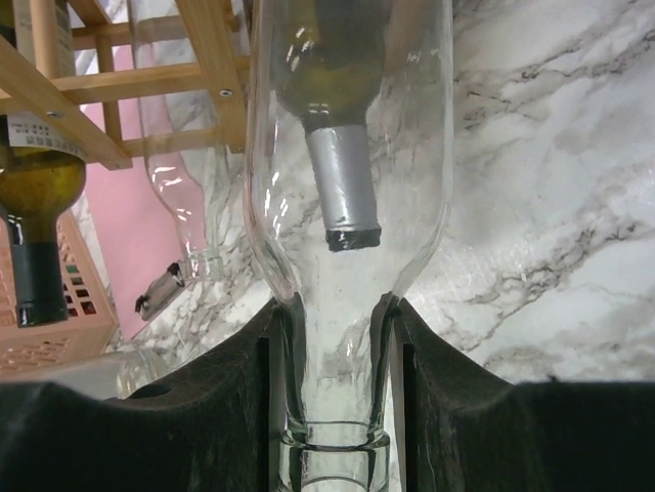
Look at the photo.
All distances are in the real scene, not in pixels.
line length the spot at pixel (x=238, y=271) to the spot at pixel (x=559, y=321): 27.7cm.
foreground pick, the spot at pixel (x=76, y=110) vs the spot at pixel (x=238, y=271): The spot at pixel (x=76, y=110).
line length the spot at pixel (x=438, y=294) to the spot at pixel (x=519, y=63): 14.6cm.
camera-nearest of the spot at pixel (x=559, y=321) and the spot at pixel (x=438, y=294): The spot at pixel (x=559, y=321).
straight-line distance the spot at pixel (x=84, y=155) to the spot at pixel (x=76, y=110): 6.0cm.
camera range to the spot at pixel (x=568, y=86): 22.9cm.
